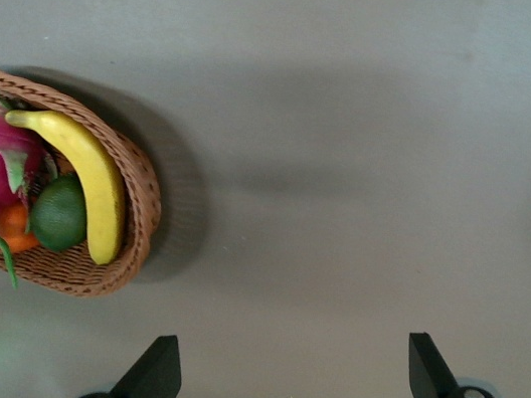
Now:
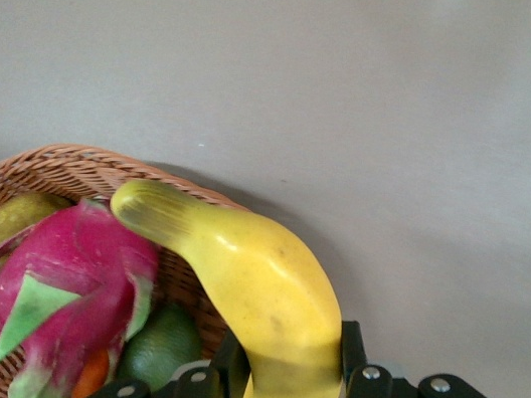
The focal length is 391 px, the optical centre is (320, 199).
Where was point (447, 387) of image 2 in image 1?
on the gripper
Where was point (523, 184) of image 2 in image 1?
[291, 45]
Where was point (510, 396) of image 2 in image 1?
[301, 217]
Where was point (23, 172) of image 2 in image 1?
out of view
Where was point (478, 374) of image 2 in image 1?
[277, 203]
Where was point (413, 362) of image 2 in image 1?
[231, 196]
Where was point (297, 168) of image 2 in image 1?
[121, 50]
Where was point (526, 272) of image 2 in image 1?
[302, 121]
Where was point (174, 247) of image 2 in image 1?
moved
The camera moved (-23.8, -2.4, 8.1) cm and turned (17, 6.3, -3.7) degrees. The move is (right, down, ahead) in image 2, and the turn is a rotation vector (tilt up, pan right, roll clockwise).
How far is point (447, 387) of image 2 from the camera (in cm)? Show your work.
Same point in image 1: it moves with the camera, so can't triangulate
Depth by eye ~ 10.5 cm
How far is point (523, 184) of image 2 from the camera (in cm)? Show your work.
Same point in image 1: (291, 45)
Lens distortion: small
Corrected for the turn = (291, 45) rotated by (-17, -6.3, 3.7) degrees = (256, 164)
Shift in x = 256 - 523 = -267 px
Pixels from centre = 256 - 320 = -64 px
Depth = (focal length * move right - pixels from centre * move ahead) / shift = (391 * (-23.8) - (-64) * 8.1) / (-267) = (-9305.8 - (-518.4)) / (-267) = -8787.4 / (-267) = 32.9 cm
